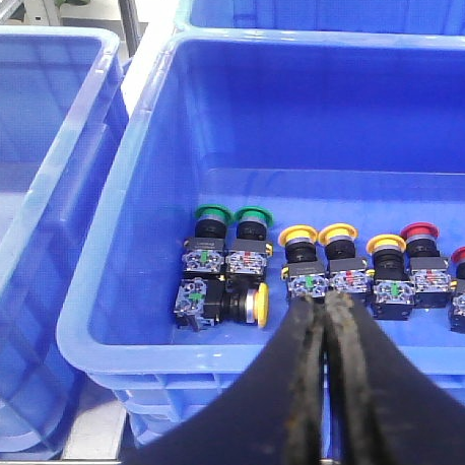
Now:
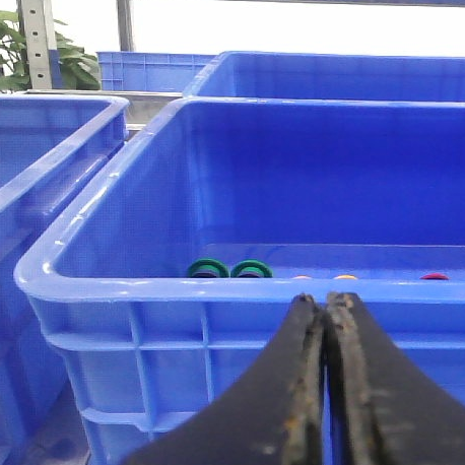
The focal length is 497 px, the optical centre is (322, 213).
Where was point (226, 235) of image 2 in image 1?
[228, 160]
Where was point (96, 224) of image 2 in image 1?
[114, 252]
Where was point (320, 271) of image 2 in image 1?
[317, 203]
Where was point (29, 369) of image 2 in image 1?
hidden
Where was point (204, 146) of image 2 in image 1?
[201, 83]
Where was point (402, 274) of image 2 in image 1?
[394, 208]
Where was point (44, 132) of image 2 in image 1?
[35, 66]
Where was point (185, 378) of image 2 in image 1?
[203, 395]
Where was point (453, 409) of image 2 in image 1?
on the gripper
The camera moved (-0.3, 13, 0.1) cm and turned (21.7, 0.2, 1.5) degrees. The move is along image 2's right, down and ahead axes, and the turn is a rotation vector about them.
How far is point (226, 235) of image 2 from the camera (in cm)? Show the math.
In image 1: (228, 160)
Lens distortion: small
Without the rotation = (228, 160) rotated by (-21.7, -0.2, -1.5) degrees = (224, 355)
Parallax in y = 355 - 235 = 120 px
Pixels from centre = 355 - 213 = 142 px
Depth = (focal length * move down - pixels from centre * move ahead) / parallax = (497 * 13 - 142 * 0.1) / 120 = (6461 - 14.2) / 120 = 6446.8 / 120 = 53.7 cm
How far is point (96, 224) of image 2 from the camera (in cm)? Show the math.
In image 1: (114, 252)
Lens distortion: small
Without the rotation = (114, 252) rotated by (-21.7, -0.2, -1.5) degrees = (92, 464)
Parallax in y = 464 - 224 = 240 px
Pixels from centre = 464 - 213 = 251 px
Depth = (focal length * move down - pixels from centre * move ahead) / parallax = (497 * 13 - 251 * 0.1) / 240 = (6461 - 25.1) / 240 = 6435.9 / 240 = 26.8 cm
